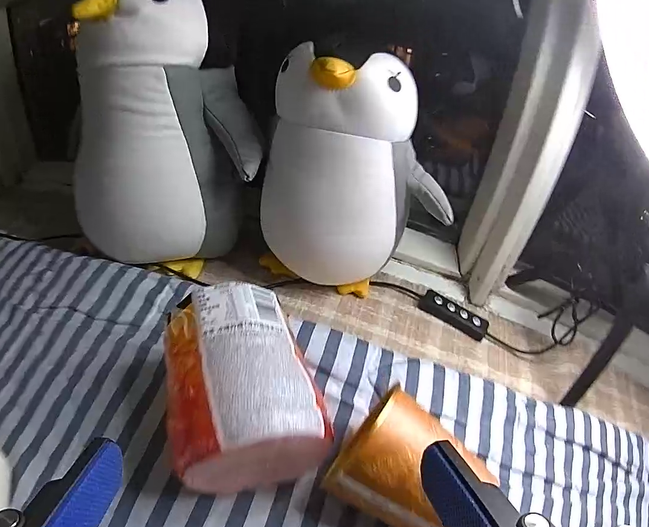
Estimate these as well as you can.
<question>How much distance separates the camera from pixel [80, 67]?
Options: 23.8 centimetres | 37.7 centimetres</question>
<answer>23.8 centimetres</answer>
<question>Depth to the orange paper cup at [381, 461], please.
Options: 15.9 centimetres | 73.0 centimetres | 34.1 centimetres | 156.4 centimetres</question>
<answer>15.9 centimetres</answer>
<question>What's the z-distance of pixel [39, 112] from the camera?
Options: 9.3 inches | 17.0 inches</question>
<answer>17.0 inches</answer>
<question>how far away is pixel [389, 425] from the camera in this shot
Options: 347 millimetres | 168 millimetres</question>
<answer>168 millimetres</answer>
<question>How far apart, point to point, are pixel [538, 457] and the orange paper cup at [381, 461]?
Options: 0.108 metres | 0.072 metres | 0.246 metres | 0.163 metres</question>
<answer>0.163 metres</answer>
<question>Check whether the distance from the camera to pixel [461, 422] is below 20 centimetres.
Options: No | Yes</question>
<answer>No</answer>
